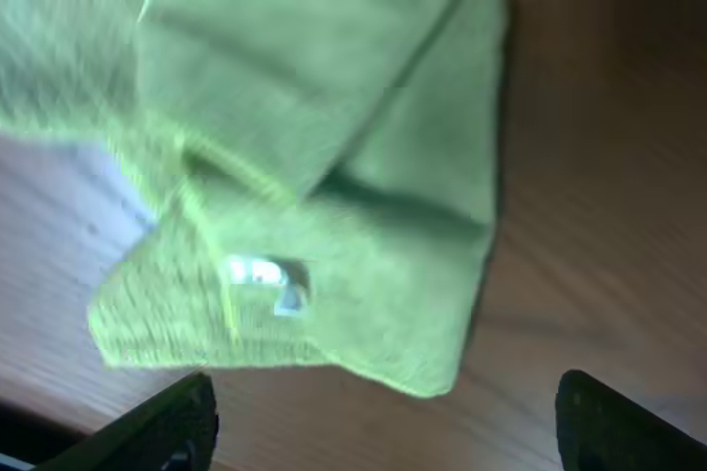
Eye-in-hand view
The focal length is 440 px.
the depth at the cloth at (291,115)?
7 inches
Quick one: is the cloth at (291,115) leftward of the tool tip?
yes
